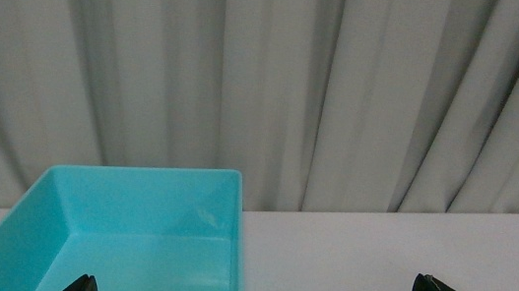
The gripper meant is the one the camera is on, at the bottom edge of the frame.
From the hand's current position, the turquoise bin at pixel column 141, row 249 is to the left.
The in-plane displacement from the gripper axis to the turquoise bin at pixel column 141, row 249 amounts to 101 mm left and 241 mm down.
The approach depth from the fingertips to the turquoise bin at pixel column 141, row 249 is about 323 mm.
